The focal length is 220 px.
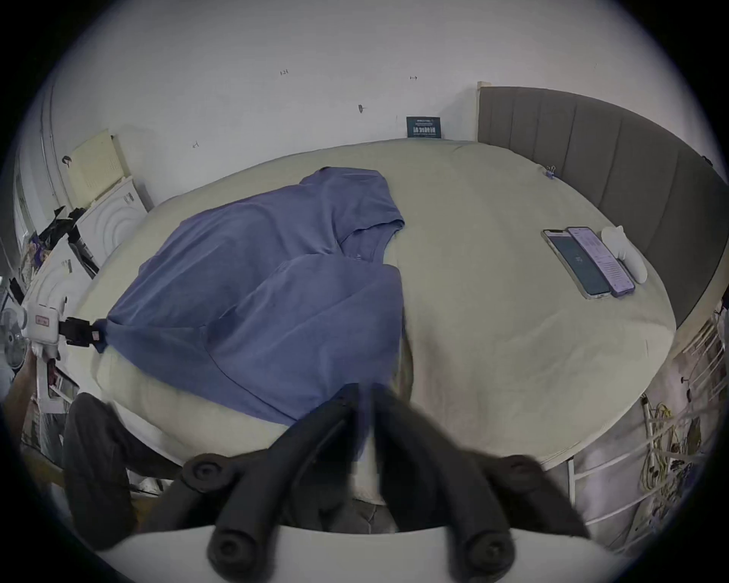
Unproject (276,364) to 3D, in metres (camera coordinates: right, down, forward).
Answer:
(-0.080, 0.066, 0.179)

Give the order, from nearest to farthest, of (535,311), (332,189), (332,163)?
(535,311) → (332,189) → (332,163)

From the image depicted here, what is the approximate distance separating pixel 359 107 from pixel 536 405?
1.206m

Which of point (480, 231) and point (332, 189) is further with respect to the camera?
point (332, 189)

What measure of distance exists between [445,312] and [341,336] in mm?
106

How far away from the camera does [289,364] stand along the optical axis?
17.9 cm

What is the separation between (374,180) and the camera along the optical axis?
399 mm

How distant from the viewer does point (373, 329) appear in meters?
0.197

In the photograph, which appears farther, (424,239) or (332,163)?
(332,163)

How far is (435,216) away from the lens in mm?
324

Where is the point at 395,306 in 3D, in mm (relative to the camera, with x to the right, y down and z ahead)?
(32, 15, 216)

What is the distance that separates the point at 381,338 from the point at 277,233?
0.249 meters

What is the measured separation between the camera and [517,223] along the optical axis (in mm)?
294

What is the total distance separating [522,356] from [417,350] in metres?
0.104

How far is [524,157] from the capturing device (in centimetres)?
49.2

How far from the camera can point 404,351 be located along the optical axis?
0.192m

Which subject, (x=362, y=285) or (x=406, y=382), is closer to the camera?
(x=406, y=382)

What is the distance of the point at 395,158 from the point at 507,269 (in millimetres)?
533

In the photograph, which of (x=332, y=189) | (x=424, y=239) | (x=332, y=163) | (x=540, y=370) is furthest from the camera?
(x=332, y=163)

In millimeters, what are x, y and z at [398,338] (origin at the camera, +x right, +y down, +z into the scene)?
(31, 43, 195)

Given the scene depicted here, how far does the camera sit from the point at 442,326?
198 mm

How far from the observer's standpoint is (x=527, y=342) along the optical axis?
0.170 metres

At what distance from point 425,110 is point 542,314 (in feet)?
3.662
